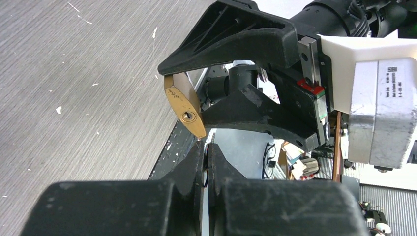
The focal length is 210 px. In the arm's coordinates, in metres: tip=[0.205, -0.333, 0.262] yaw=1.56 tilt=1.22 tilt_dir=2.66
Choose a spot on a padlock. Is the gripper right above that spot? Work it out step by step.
Padlock: at (184, 105)
Where the gripper would land: (71, 143)
Error right in the picture ≈ 0.015 m
Error up in the picture ≈ 0.033 m
Picture right, in the arm's axes = (cos(yaw), sin(yaw)) = (cos(1.56), sin(1.56)) = (0.011, 1.000)
Picture up, in the arm's axes = (-sin(yaw), cos(yaw)) = (-1.000, 0.011)
Move = error right × picture right + error up × picture up = 0.015 × (0.011, 1.000) + 0.033 × (-1.000, 0.011) = (-0.033, 0.015) m
Target = tip + move = (0.205, -0.333) + (-0.033, 0.015) = (0.172, -0.318) m
Distance to move = √((-0.033)² + 0.015²) = 0.036 m
Lined up (within 0.02 m)? 0.036 ≥ 0.02, so no
